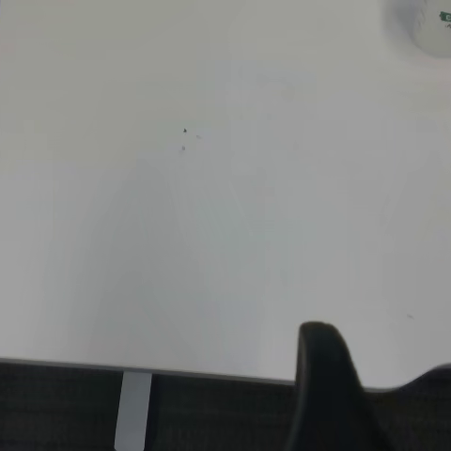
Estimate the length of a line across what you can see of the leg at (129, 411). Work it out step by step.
Physical span ~ 6.0 cm
Opposite edges: (118, 410), (146, 413)
Span in pixels = sqrt((146 - 118)**2 + (413 - 410)**2) = 28 px
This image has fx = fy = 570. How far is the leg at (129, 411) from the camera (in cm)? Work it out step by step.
Distance from the camera = focal length * physical span / span in pixels = 570 * 6.0 / 28 = 122.1 cm
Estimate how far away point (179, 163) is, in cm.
54.9
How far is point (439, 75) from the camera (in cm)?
59.3
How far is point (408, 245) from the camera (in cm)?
51.3
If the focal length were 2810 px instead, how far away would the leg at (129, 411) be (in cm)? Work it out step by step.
Distance from the camera = focal length * physical span / span in pixels = 2810 * 6.0 / 28 = 602.1 cm
